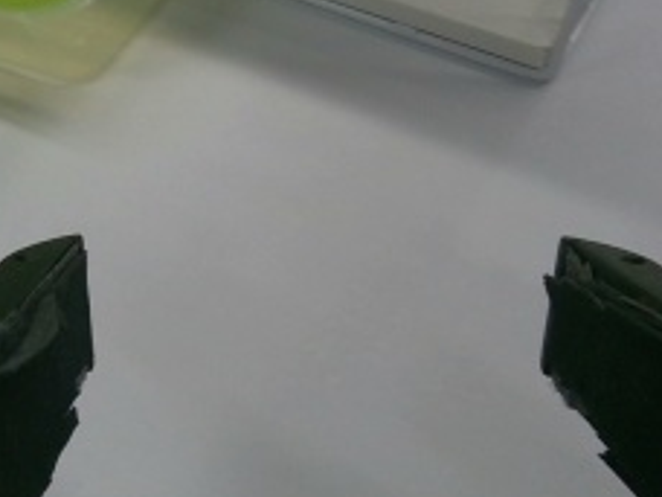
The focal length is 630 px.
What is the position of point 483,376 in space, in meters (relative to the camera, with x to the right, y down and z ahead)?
(0.044, 0.038, 0.192)

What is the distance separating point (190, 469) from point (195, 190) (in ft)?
0.321

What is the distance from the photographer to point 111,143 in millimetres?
238

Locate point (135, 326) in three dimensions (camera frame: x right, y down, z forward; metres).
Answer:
(-0.063, 0.025, 0.199)

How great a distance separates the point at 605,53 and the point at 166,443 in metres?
0.218

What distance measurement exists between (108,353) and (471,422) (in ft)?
0.365

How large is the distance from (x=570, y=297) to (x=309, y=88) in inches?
6.99

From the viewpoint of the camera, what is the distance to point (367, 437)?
7.19 inches

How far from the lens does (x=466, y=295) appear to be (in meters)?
0.206

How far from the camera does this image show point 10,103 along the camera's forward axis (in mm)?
249

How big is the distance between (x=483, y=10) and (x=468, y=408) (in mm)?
152

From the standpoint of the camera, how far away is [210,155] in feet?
0.769

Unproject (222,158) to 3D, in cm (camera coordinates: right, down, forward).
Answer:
(-4.1, -3.4, 23.3)

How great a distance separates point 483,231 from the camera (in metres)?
0.217

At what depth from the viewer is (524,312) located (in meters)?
0.203

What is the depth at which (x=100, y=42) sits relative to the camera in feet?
0.876

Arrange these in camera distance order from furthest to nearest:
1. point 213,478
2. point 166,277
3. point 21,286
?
1. point 166,277
2. point 213,478
3. point 21,286

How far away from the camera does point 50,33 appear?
10.65 inches

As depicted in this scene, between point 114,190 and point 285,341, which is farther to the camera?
point 114,190

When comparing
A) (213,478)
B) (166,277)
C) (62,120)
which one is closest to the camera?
(213,478)

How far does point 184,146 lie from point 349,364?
0.346 ft

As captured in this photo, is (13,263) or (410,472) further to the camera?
(410,472)

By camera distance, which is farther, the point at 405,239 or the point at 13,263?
the point at 405,239
